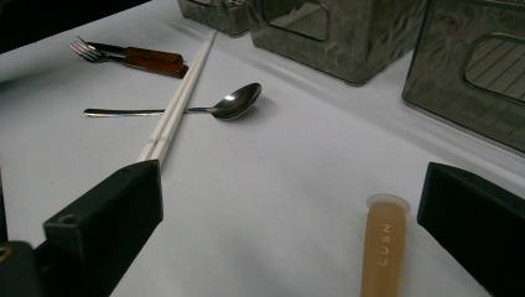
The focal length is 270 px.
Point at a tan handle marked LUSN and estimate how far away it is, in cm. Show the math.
Pixel: (383, 246)
Edge pixels: (365, 244), (404, 247)
Apparent size = √((404 - 365)² + (247 - 244)²) = 39 px
True size ≈ 1.7 cm
Distance = focal length · true size / apparent size = 270 · 1.7 / 39 = 11.8 cm
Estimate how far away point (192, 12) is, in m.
0.387
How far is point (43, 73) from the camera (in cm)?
36.0
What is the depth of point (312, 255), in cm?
13.7
